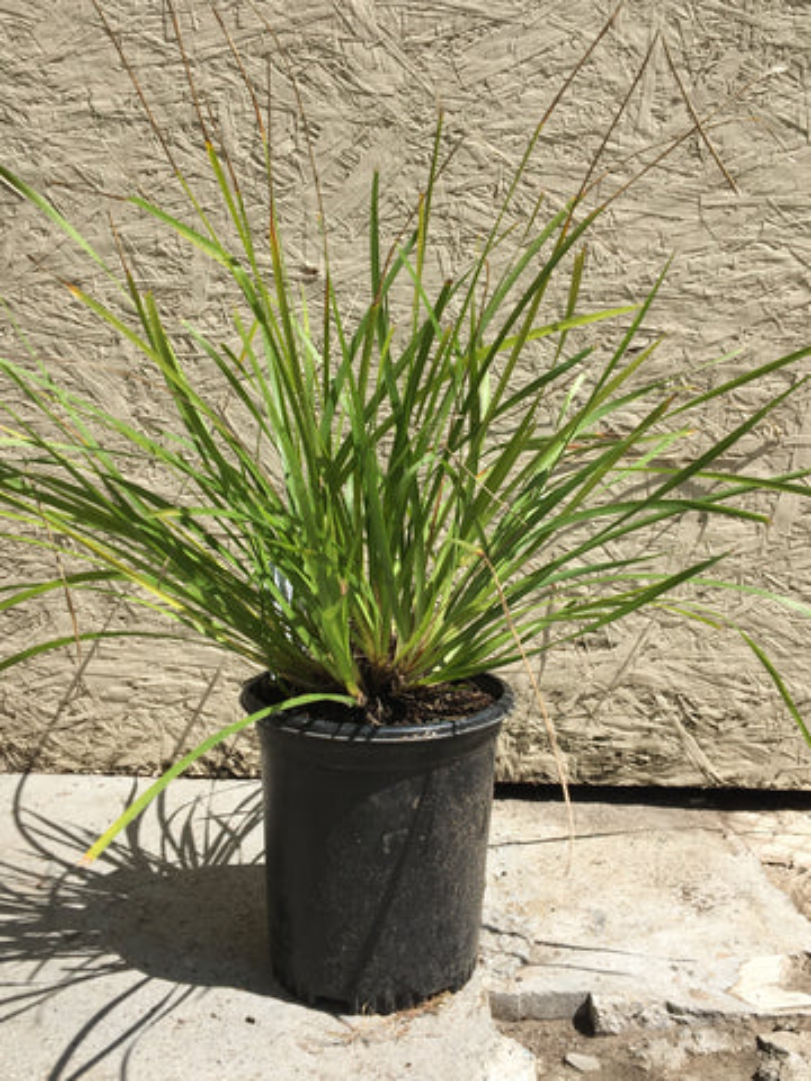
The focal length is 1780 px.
### What's the range from the camera to pixel (661, 928)?
A) 0.60 metres
B) 0.14 metres
C) 0.29 metres
D) 1.24 metres
D

### Give me the range from the camera to pixel (34, 697).
A) 0.36 metres
B) 0.72 metres
C) 1.46 metres
D) 0.18 metres
C

### What is the distance between the camera and the black plastic nursery pot at (377, 852)?
A) 0.65 metres
B) 1.09 metres
C) 0.39 metres
D) 1.83 metres
B

